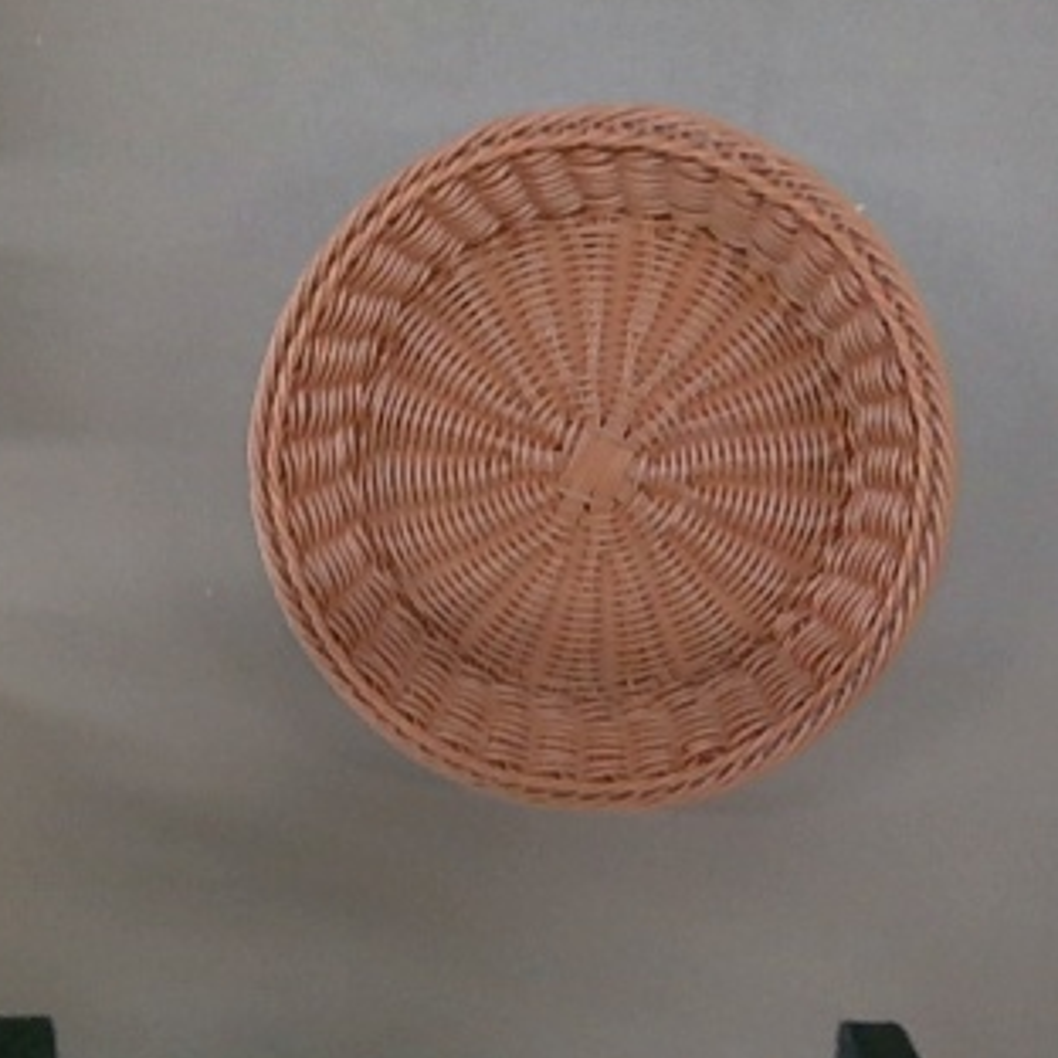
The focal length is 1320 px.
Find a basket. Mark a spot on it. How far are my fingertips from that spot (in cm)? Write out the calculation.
Where the fingertips would meet: at (457, 1039), depth ≈ 16.3 cm
Basket: at (601, 415), depth ≈ 58.3 cm
Ahead = object depth - fingertip depth = 58.3 - 16.3 = 42.0 cm
Right of the fingertips ≈ 3.3 cm
Down from the fingertips ≈ -14.2 cm
Total distance = √(ahead² + right² + down²) = √(42.0² + 3.3² + (-14.2)²) = 44.5 cm
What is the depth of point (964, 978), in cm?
64.7
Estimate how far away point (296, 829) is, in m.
0.647
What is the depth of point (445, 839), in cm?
64.4
